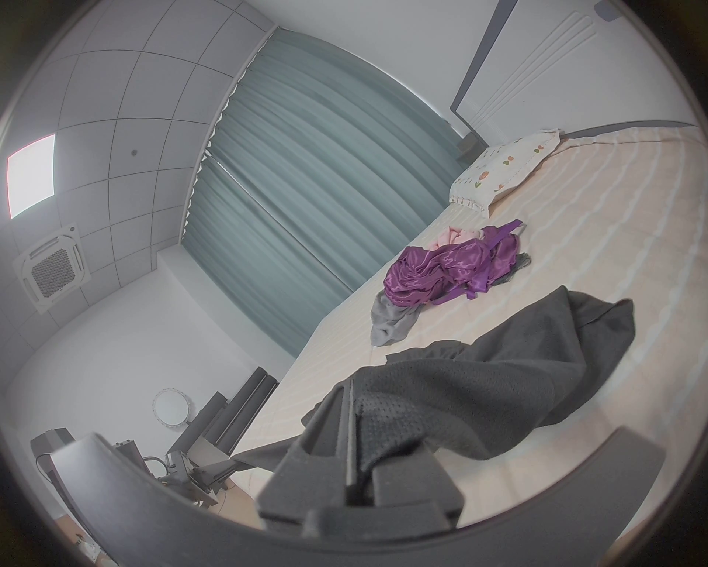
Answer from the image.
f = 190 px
Need to know how much deeper the point at (x=218, y=153) is than the point at (x=344, y=311). Answer in feet.

That's about 1.0 ft.

Report the depth value at the point at (x=212, y=257). Answer in feet.

Its depth is about 7.8 ft.

The point at (x=212, y=257) from the point at (x=218, y=153), distance (feet)?

About 4.7 ft.

between the point at (x=282, y=258) and the point at (x=312, y=131) which is further from camera

The point at (x=282, y=258) is deeper.

Give me the direct distance from the point at (x=344, y=311) to the point at (x=190, y=243). Answer in feet.

Roughly 9.5 ft.

